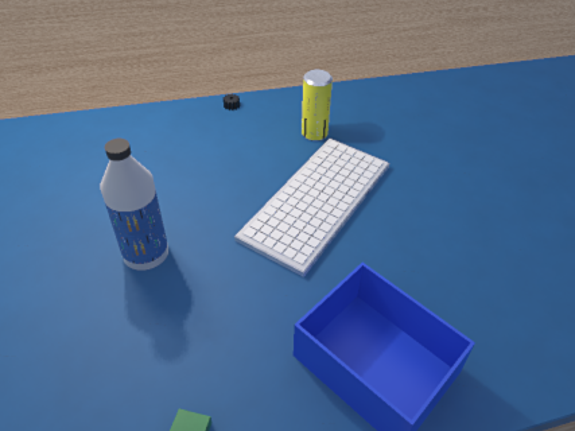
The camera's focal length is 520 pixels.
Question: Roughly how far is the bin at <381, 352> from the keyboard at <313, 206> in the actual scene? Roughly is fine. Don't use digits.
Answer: twenty-seven centimetres

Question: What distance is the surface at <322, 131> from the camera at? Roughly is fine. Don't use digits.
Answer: one hundred one centimetres

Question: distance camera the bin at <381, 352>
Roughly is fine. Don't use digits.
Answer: seventy-one centimetres

